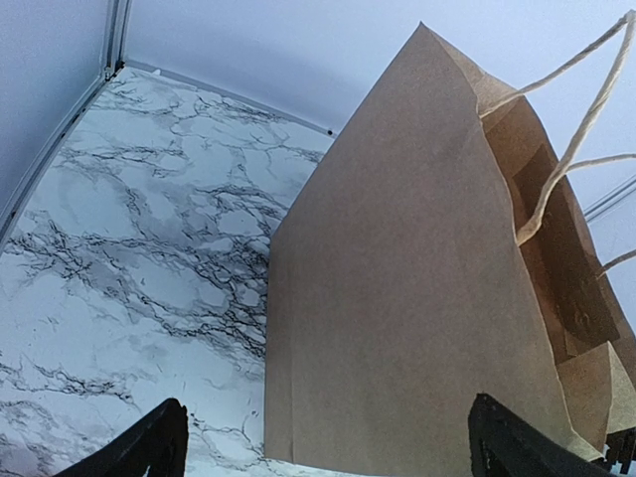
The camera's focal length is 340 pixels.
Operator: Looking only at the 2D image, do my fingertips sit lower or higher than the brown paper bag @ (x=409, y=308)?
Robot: lower
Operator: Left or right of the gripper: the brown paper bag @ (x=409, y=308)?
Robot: right
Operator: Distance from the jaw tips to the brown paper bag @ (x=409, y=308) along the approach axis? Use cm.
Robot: 7.1
